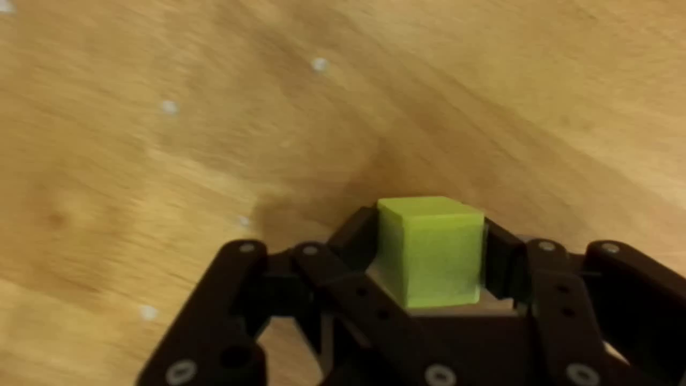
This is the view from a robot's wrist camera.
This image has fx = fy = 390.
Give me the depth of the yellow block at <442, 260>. Close to 5.3 in.
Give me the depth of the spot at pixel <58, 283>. Close to 6.5 in.
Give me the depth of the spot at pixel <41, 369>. Close to 6.8 in.
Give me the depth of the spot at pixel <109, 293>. Close to 6.6 in.
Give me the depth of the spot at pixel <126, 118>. Close to 6.0 in.
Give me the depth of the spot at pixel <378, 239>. Close to 6.0 in.
